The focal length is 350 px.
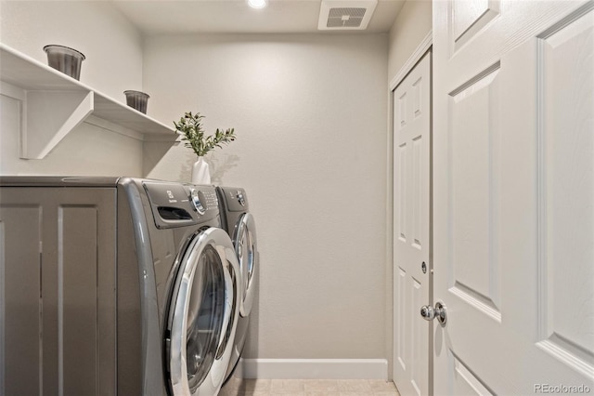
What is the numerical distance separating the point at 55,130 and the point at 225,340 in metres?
1.08

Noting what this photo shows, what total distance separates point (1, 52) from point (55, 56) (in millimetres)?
366

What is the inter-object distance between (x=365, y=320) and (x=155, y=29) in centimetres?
244

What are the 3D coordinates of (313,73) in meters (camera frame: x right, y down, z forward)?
(0.11, -0.86, 2.43)

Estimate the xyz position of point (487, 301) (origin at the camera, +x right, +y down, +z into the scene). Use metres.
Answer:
(0.43, 0.23, 0.78)

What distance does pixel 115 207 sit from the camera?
86cm

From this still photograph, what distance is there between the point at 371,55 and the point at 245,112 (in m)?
0.95

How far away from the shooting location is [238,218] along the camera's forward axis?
188 centimetres

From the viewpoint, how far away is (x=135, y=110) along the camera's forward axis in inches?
74.1

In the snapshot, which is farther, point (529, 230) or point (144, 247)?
point (144, 247)

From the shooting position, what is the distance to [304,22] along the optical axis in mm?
2258

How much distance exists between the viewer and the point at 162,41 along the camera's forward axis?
7.97 ft

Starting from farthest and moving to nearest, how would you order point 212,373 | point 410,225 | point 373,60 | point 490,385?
point 373,60 > point 410,225 > point 212,373 > point 490,385

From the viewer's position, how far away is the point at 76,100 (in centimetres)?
138

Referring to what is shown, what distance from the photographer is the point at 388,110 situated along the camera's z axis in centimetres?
239

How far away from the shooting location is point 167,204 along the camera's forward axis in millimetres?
961

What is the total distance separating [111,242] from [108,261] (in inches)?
2.0

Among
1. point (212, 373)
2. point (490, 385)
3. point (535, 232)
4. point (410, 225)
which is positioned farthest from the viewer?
point (410, 225)

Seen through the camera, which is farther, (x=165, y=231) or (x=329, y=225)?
(x=329, y=225)

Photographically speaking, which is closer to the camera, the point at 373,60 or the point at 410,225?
the point at 410,225

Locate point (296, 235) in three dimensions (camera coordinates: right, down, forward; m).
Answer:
(0.00, 0.26, 2.45)

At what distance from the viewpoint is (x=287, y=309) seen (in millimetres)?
2445

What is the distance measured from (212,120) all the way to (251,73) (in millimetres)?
424
